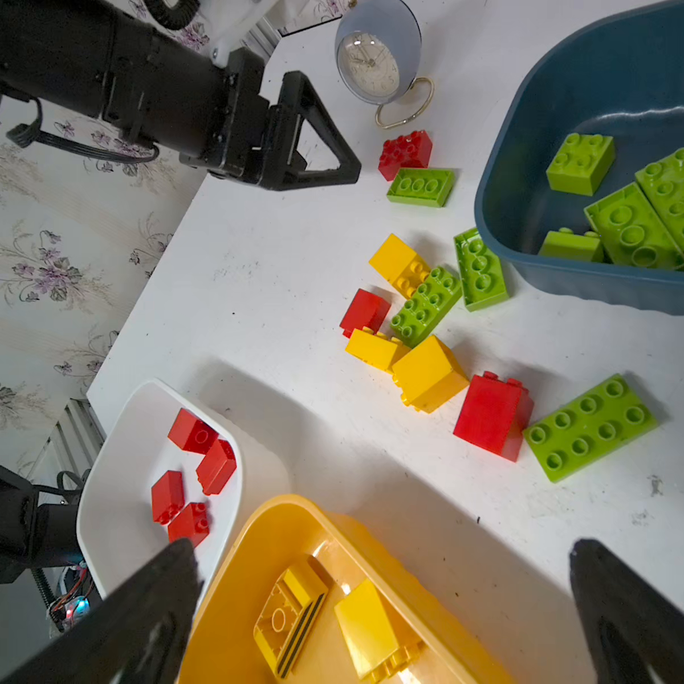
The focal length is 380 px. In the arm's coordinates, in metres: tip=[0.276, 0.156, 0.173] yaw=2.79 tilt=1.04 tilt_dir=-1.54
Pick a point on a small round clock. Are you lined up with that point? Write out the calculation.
Small round clock: pixel (374, 59)
Going straight down, the gripper lands at: (535, 547)
Offset right in the picture ≈ -0.066 m
Offset up in the picture ≈ 0.410 m
Picture right, in the arm's axes = (cos(yaw), sin(yaw)) = (cos(2.79), sin(2.79)) = (-0.939, 0.344)
Picture up, in the arm's axes = (-sin(yaw), cos(yaw)) = (-0.344, -0.939)
Move = offset right · picture right + offset up · picture up = -0.066 · (-0.939, 0.344) + 0.410 · (-0.344, -0.939) = (-0.079, -0.408) m
Goal = tip + move = (0.276, 0.156) + (-0.079, -0.408) = (0.197, -0.252) m
Distance to move = √((-0.079)² + (-0.408)²) = 0.416 m
Lined up (within 0.02 m)? 0.416 ≥ 0.02, so no
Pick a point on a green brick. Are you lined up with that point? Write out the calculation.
Green brick: pixel (590, 426)
Going straight down, the gripper lands at: (535, 547)
Offset right in the picture ≈ 0.043 m
Offset up in the picture ≈ 0.057 m
Picture right, in the arm's axes = (cos(yaw), sin(yaw)) = (cos(2.79), sin(2.79)) = (-0.939, 0.344)
Picture up, in the arm's axes = (-sin(yaw), cos(yaw)) = (-0.344, -0.939)
Move = offset right · picture right + offset up · picture up = 0.043 · (-0.939, 0.344) + 0.057 · (-0.344, -0.939) = (-0.060, -0.039) m
Goal = tip + move = (0.276, 0.156) + (-0.060, -0.039) = (0.216, 0.117) m
Distance to move = √((-0.060)² + (-0.039)²) = 0.072 m
Lined up (within 0.02 m)? 0.072 ≥ 0.02, so no
